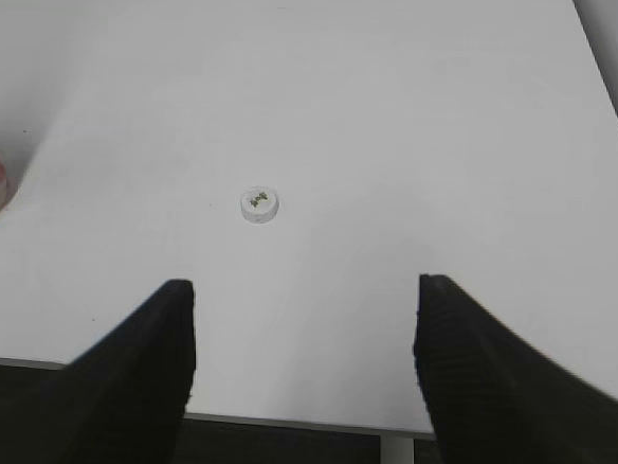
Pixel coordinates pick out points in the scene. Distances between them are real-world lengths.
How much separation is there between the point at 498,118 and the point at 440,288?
432 mm

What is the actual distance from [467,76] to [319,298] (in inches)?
11.56

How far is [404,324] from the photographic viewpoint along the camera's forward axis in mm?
378

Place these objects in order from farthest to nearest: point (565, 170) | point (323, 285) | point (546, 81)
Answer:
1. point (546, 81)
2. point (565, 170)
3. point (323, 285)

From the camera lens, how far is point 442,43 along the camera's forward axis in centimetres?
55.5

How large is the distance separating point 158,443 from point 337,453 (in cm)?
108.8

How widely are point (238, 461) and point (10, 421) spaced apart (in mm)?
1115

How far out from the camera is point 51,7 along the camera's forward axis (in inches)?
22.99

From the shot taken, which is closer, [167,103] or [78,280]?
[78,280]

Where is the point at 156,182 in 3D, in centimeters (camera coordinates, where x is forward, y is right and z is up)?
(44.7, -13.1, 4.2)

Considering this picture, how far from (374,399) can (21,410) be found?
0.300 meters

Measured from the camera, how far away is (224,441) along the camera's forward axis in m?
1.110

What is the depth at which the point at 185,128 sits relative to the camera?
48.3 cm

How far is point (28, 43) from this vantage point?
1.797 feet

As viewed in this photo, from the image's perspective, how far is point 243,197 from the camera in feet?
1.400

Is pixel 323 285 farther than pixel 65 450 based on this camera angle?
Yes

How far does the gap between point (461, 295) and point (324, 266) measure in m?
0.297

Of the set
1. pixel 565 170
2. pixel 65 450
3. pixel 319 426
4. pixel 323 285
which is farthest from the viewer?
pixel 565 170

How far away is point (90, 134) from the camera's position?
478 millimetres

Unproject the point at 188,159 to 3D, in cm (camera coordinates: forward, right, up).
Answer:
(46.1, -10.7, 6.5)

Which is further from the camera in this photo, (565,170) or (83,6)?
(83,6)

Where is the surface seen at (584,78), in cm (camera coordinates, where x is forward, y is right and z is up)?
(52.6, 28.2, 15.6)

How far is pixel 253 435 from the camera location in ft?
3.659
